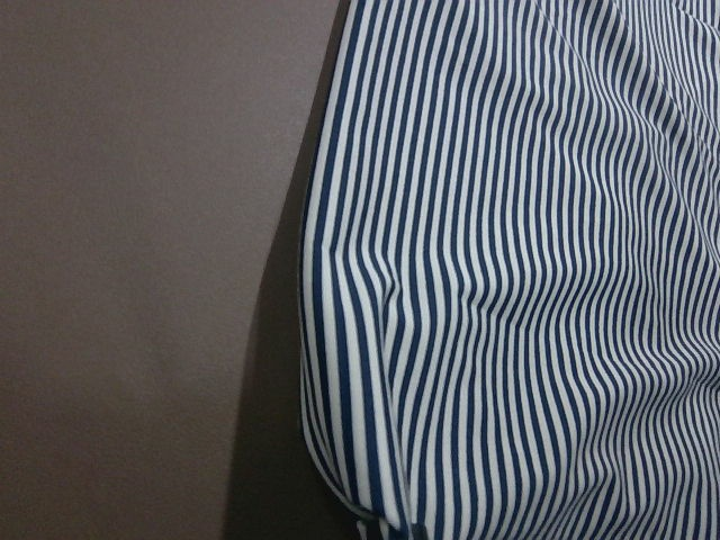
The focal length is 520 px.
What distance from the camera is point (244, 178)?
175 mm

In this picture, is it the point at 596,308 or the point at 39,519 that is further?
the point at 596,308

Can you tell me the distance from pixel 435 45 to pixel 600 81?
10.9cm

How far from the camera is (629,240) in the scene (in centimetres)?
26.2

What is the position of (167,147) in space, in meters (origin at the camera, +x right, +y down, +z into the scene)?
(-0.061, -0.039, 0.164)

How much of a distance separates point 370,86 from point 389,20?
34mm

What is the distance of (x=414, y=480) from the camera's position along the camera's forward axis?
0.17 m

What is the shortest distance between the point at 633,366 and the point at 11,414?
24.4 cm

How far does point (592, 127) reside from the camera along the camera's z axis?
26.4cm

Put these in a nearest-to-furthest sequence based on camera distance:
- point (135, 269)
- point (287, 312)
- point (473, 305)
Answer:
point (135, 269) → point (287, 312) → point (473, 305)

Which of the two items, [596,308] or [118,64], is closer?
[118,64]

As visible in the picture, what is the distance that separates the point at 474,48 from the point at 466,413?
0.518 feet

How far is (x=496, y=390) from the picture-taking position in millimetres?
203

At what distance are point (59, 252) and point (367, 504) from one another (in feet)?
0.36

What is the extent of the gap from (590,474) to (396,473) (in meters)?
0.12

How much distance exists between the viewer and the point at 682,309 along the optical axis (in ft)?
0.92

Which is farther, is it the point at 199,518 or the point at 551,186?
the point at 551,186

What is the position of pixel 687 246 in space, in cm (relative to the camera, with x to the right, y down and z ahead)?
(17.9, -1.4, 28.6)

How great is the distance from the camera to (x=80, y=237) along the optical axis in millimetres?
148

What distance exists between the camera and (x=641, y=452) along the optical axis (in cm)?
24.1

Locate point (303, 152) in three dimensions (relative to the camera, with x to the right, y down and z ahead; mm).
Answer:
(-21, -43, 187)

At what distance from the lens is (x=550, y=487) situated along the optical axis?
0.20 metres

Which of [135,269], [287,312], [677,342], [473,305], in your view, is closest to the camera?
[135,269]
